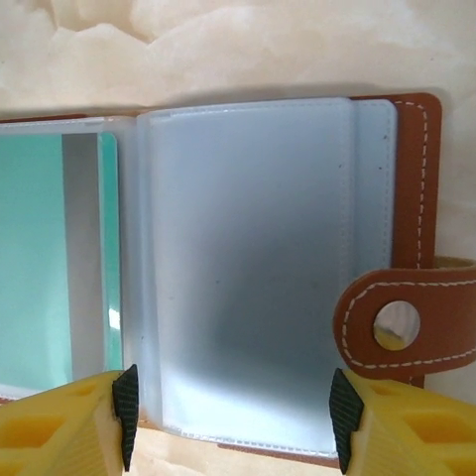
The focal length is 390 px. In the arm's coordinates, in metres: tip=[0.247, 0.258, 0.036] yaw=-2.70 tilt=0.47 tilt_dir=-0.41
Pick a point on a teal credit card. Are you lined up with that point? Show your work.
Teal credit card: at (19, 267)
Spot straight below the gripper: (253, 361)
Offset right in the picture ≈ -0.081 m
Offset up in the picture ≈ 0.024 m
Picture right, in the arm's axes = (cos(yaw), sin(yaw)) = (cos(-2.70), sin(-2.70)) = (-0.904, -0.427)
Picture up, in the arm's axes = (-sin(yaw), cos(yaw)) = (0.427, -0.904)
Move = offset right × picture right + offset up × picture up = -0.081 × (-0.904, -0.427) + 0.024 × (0.427, -0.904) = (0.083, 0.013) m
Target = tip + move = (0.247, 0.258) + (0.083, 0.013) = (0.330, 0.271) m
Distance to move = √(0.083² + 0.013²) = 0.084 m
Lined up (within 0.02 m)? 0.084 ≥ 0.02, so no
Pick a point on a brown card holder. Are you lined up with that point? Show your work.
Brown card holder: at (415, 199)
Spot straight below the gripper: (253, 361)
Offset right in the picture ≈ 0.040 m
Offset up in the picture ≈ 0.045 m
Picture right, in the arm's axes = (cos(yaw), sin(yaw)) = (cos(-2.70), sin(-2.70)) = (-0.904, -0.427)
Picture up, in the arm's axes = (-sin(yaw), cos(yaw)) = (0.427, -0.904)
Move = offset right × picture right + offset up × picture up = 0.040 × (-0.904, -0.427) + 0.045 × (0.427, -0.904) = (-0.017, -0.058) m
Target = tip + move = (0.247, 0.258) + (-0.017, -0.058) = (0.230, 0.200) m
Distance to move = √((-0.017)² + (-0.058)²) = 0.060 m
Lined up (within 0.02 m)? 0.060 ≥ 0.02, so no
